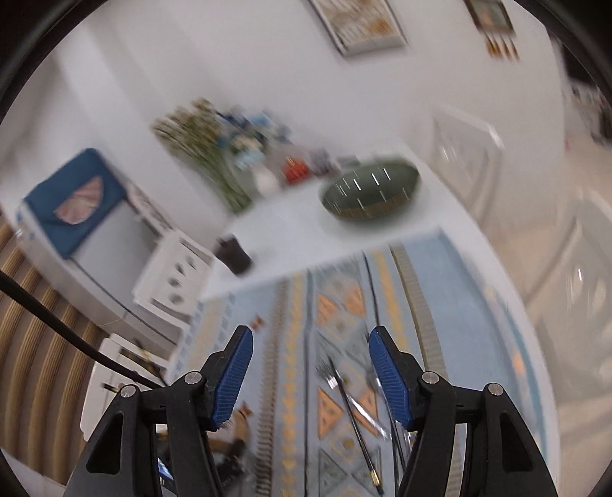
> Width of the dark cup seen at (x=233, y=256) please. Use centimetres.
6.6 cm
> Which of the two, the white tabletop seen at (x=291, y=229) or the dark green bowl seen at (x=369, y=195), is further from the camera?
the white tabletop
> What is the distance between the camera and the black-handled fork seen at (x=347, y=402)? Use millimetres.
306 mm
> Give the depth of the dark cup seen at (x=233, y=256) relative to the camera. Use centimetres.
60.6 cm
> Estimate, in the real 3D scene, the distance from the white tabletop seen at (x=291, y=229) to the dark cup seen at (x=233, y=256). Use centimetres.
19.4 cm
